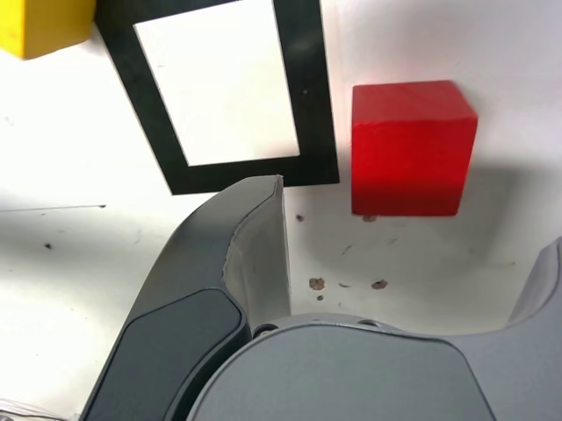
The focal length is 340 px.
Q: Give me the range from the camera to the spot at pixel 398,29. In inches, please.
A: approximately 5.1 in
Q: the camera and the spot at pixel 529,79 more than 2.9 in apart?
A: yes
Q: closer to camera: the spot at pixel 170,315 or the spot at pixel 183,24?
A: the spot at pixel 170,315
Q: closer one? the spot at pixel 389,59 / the spot at pixel 141,231
A: the spot at pixel 389,59
Q: Distance from camera to the spot at pixel 232,312: does it exceed 7 in?
A: no
Q: How much distance lies between the spot at pixel 183,24 and the spot at pixel 389,59, point to point in inches?
A: approximately 3.4 in
